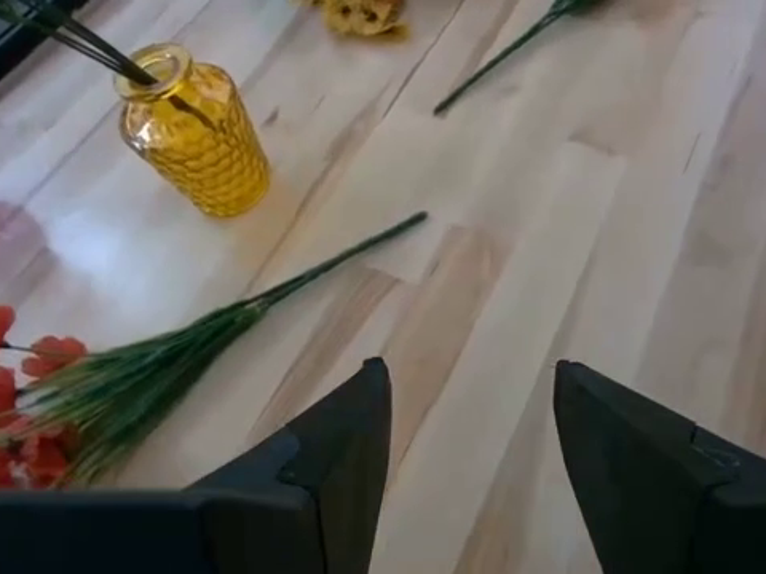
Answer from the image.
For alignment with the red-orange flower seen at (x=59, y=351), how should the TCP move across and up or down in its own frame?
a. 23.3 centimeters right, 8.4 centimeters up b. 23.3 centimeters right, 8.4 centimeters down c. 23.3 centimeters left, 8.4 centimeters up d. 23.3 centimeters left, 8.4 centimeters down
d
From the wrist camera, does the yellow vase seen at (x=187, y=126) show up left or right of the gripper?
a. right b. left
b
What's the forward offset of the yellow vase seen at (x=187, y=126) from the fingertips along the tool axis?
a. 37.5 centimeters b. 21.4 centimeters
b
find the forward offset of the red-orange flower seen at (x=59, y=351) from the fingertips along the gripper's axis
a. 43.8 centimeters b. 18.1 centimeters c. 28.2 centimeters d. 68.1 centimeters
b
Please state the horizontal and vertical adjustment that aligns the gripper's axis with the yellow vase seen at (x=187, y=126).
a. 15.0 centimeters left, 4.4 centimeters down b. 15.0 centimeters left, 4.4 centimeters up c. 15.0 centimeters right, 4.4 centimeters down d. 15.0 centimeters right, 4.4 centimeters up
b
